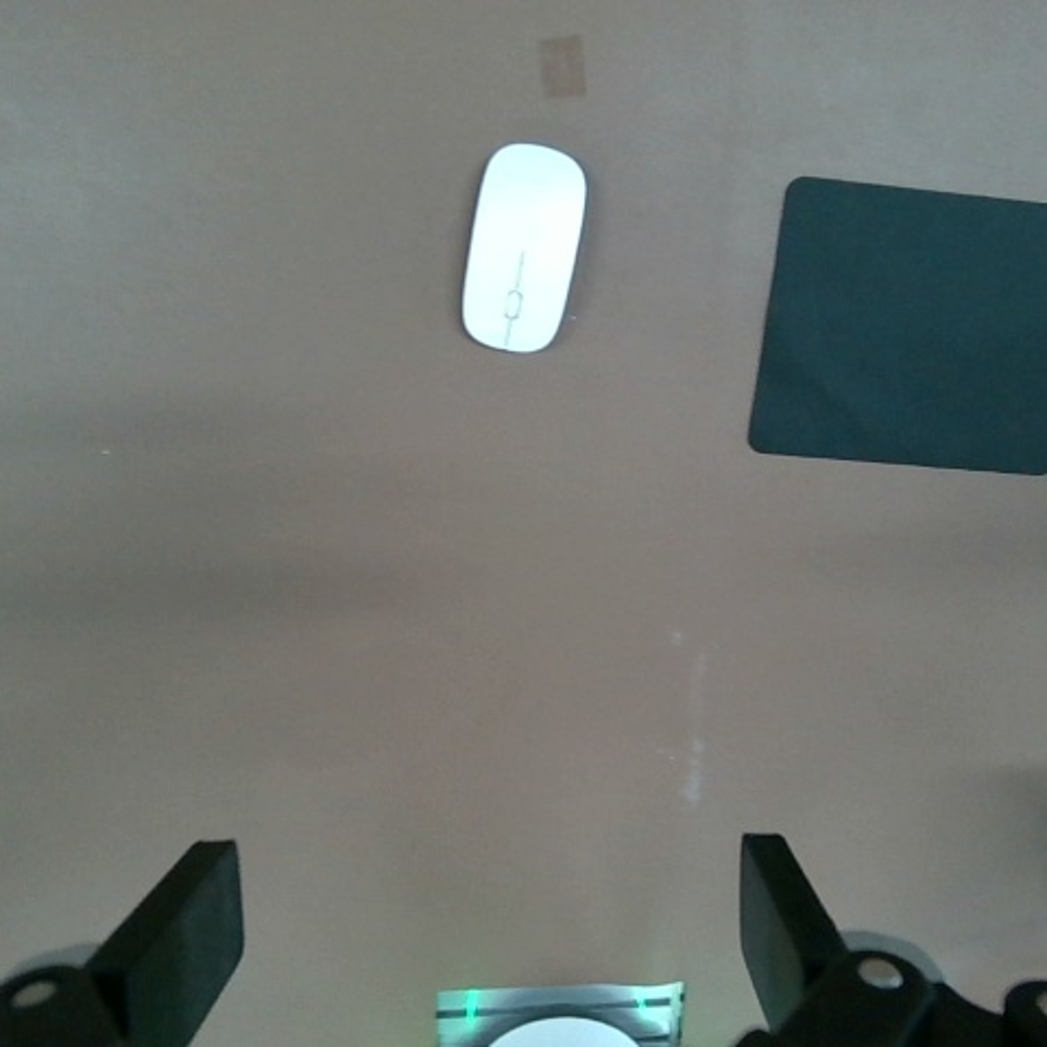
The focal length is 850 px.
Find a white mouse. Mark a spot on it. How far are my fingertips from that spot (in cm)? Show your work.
Where the fingertips would meet: pixel (494, 852), depth: about 16.4 cm
White mouse: pixel (528, 219), depth: about 47.6 cm
Ahead = object depth - fingertip depth = 47.6 - 16.4 = 31.2 cm
Right of the fingertips: about 0.0 cm
Down from the fingertips: about -23.9 cm
Distance = sqrt(ahead^2 + right^2 + down^2) = sqrt(31.2^2 + 0.0^2 + (-23.9)^2) = 39.3 cm
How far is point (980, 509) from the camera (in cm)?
55.2
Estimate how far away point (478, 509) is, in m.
0.534
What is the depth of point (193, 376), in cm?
50.0
